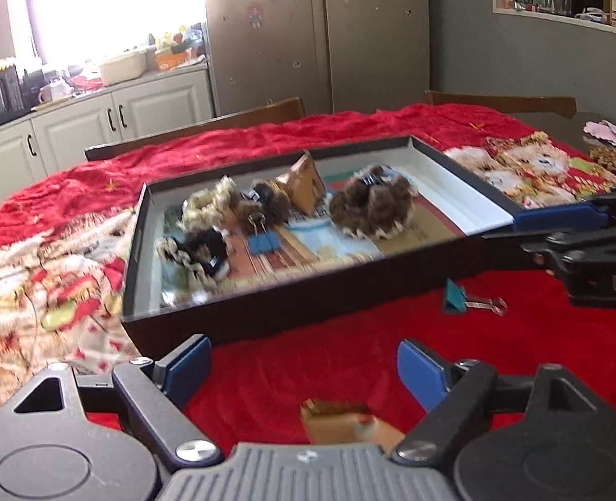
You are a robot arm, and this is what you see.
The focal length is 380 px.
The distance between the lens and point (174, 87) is 156.1 centimeters.
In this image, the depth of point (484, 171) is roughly 44.1 centimeters.
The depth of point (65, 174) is 53.9 centimeters.
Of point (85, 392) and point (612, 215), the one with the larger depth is point (612, 215).
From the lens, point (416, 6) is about 130.1 centimeters away.
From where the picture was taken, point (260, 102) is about 137.4 centimeters away.
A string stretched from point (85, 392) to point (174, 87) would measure 176.4 centimeters.
